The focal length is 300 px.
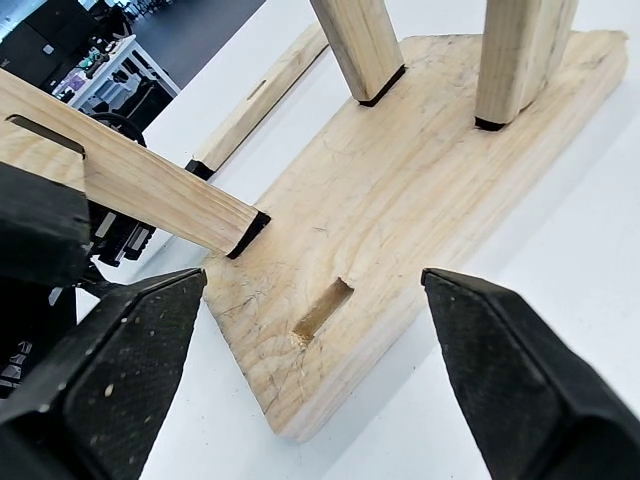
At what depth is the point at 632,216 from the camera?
0.397 feet

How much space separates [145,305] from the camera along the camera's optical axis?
6.9 cm

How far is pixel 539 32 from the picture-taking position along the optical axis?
11.7 centimetres

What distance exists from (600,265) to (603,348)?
0.03m

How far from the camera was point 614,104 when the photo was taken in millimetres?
144

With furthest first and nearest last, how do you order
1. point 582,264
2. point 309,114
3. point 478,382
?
point 309,114 → point 582,264 → point 478,382

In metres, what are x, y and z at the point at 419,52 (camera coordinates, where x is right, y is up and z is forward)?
(0.072, 0.144, 0.211)

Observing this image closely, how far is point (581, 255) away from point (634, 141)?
0.201 ft

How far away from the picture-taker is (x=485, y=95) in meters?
0.14

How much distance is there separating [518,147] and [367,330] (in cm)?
10.7

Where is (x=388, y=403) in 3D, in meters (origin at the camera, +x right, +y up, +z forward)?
(0.032, -0.063, 0.133)

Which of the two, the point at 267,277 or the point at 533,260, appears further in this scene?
the point at 267,277

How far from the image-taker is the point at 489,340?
0.07 m

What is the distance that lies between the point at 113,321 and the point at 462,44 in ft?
0.78

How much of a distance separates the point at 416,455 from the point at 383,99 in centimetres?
20.5

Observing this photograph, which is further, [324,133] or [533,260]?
[324,133]

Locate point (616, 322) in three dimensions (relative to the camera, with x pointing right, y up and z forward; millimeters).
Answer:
(109, -23, 109)

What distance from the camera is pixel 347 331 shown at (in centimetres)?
13.4

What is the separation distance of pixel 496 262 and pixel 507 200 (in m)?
0.03

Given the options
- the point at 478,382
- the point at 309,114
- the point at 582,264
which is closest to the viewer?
the point at 478,382

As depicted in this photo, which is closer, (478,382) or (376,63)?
(478,382)

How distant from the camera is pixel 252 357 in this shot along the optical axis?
15.4 centimetres

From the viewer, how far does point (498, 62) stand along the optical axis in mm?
129
